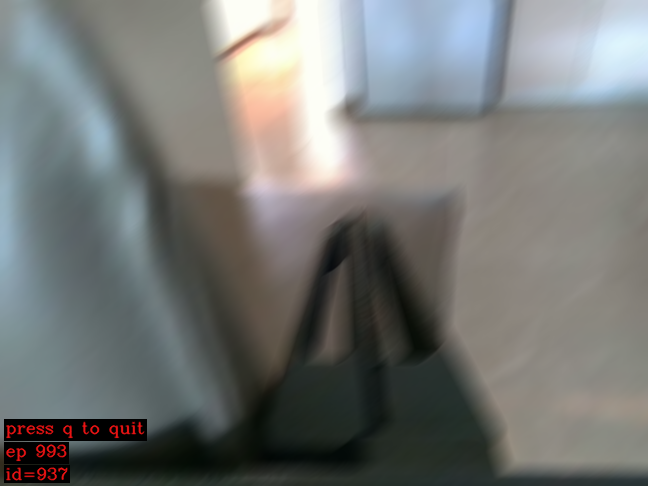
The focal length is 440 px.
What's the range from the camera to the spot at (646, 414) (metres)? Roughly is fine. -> 0.8
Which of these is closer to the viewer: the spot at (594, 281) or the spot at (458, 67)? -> spot at (594, 281)
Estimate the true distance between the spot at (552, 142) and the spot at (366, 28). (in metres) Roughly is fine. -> 0.9
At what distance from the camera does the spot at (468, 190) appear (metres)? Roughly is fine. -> 1.5
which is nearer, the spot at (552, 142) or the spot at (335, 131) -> spot at (552, 142)
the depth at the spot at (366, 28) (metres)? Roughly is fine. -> 1.9
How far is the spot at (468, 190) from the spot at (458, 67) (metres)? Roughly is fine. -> 0.7
